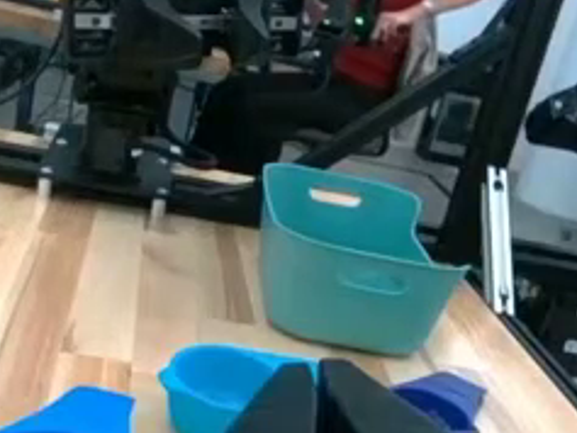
depth reading for the spot at column 368, row 305 - 21.5 in
the spot at column 256, row 193 distance from lens - 30.7 in
the spot at column 269, row 344 range from camera - 21.4 in
farther from viewpoint the spot at column 549, row 300 vs the spot at column 157, row 42 - the spot at column 549, row 300
range to the spot at column 517, row 105 - 30.3 in
the spot at column 488, row 117 z distance from camera - 30.6 in
